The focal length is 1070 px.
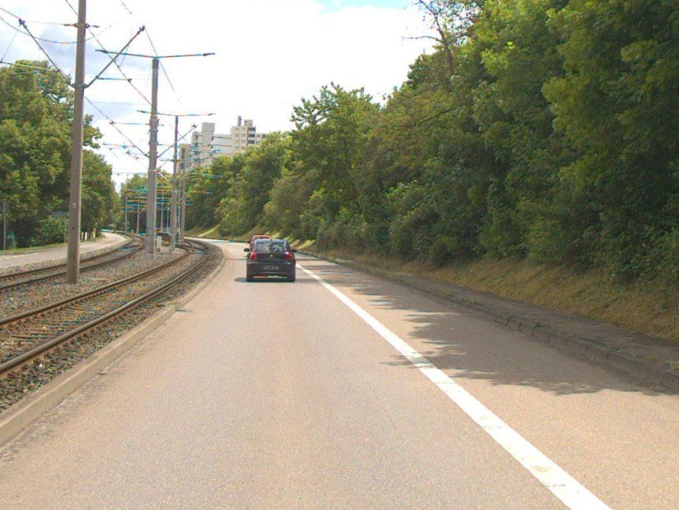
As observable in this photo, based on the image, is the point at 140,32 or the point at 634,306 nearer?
the point at 634,306

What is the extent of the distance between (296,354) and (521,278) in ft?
50.1

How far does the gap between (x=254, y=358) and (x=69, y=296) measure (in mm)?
14441

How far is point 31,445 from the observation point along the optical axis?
779 cm

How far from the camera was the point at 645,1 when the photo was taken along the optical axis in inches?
642

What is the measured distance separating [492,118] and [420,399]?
2183 cm

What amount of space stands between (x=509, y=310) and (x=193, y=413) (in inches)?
535

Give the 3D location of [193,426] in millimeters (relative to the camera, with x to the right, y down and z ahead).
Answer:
(-1198, 1329, 8727)

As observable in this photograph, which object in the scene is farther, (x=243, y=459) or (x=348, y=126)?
(x=348, y=126)

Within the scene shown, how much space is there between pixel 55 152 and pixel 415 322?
61090mm

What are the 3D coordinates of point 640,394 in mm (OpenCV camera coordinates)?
(3096, 1367, 11080)

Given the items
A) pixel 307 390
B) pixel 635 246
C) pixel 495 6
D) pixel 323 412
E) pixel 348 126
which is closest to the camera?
pixel 323 412

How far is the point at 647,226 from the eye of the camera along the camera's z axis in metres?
20.1

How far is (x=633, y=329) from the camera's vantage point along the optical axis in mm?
17477

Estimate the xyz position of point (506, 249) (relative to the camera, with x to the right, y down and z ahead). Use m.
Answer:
(4.83, -0.15, 31.08)

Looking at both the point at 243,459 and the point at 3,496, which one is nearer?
the point at 3,496

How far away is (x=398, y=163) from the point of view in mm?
46538

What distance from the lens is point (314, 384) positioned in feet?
37.4

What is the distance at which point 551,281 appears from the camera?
25.1m

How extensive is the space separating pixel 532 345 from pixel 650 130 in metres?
3.81

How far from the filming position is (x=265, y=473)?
7188 millimetres

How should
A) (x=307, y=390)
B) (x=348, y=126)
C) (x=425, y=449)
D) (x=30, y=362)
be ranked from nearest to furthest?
1. (x=425, y=449)
2. (x=307, y=390)
3. (x=30, y=362)
4. (x=348, y=126)

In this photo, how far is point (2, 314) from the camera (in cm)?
2027
